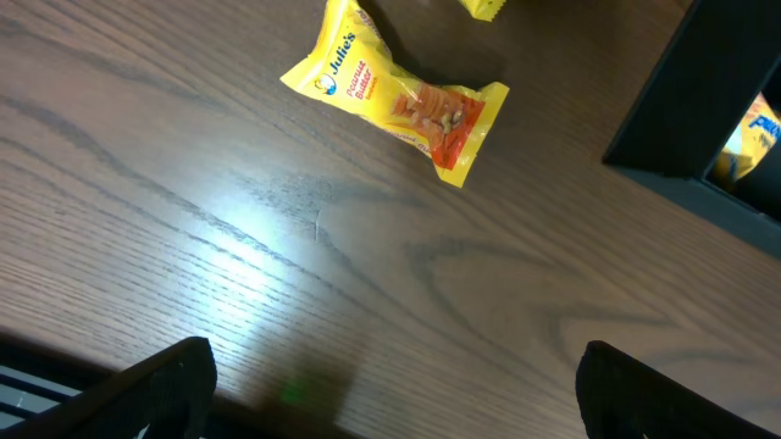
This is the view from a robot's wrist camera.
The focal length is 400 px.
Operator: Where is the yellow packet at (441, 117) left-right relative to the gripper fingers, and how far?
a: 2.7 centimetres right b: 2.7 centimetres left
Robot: a
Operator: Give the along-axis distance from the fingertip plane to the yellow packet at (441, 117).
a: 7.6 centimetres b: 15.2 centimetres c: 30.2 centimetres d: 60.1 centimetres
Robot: b
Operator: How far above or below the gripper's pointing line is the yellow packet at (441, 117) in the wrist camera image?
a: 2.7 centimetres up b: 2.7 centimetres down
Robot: a
